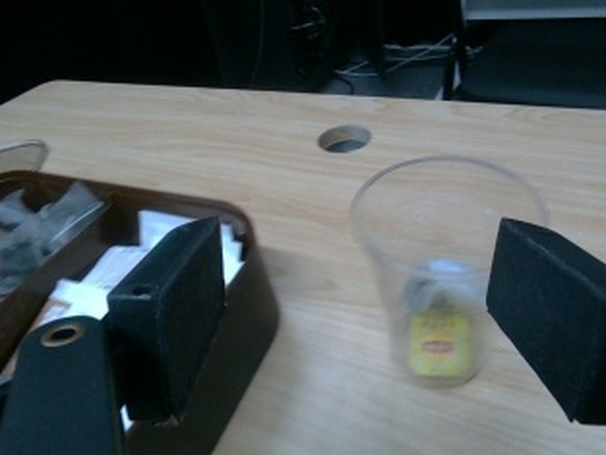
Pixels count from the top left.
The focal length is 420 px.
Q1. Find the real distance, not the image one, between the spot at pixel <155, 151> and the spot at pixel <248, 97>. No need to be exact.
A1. approx 0.13 meters

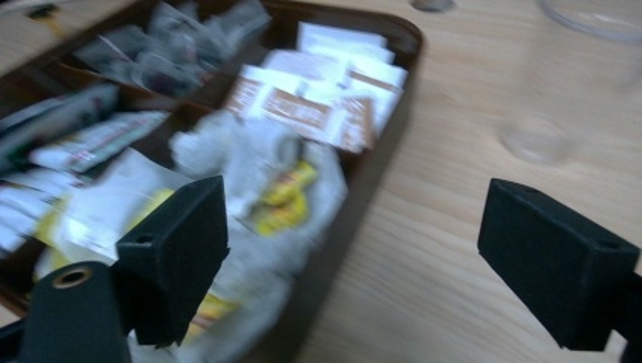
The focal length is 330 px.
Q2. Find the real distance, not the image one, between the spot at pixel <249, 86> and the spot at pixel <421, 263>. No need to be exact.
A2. approx 0.16 meters

